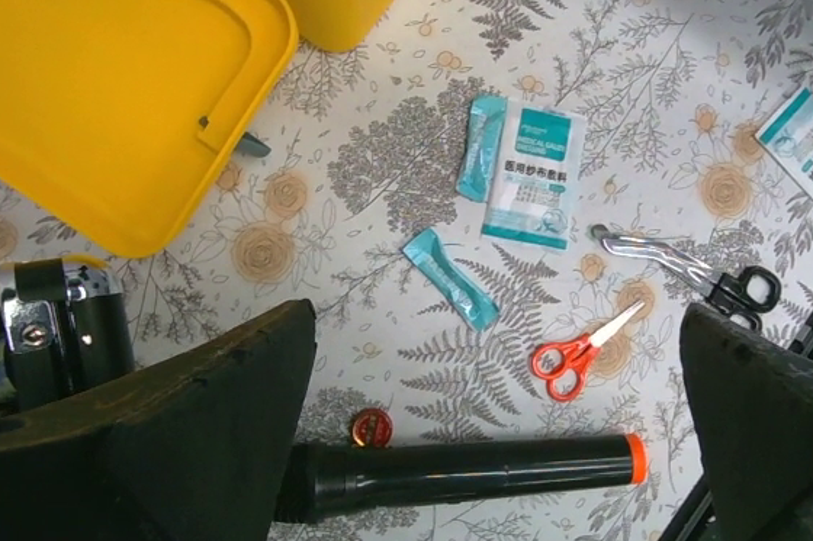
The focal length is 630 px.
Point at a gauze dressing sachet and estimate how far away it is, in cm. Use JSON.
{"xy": [534, 192], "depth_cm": 43.3}
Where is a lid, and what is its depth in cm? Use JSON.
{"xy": [89, 44], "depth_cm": 32.0}
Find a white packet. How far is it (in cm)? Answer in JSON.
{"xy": [803, 135], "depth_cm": 46.7}
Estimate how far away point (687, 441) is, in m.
0.442
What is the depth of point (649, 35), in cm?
45.6
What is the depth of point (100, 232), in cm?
31.7
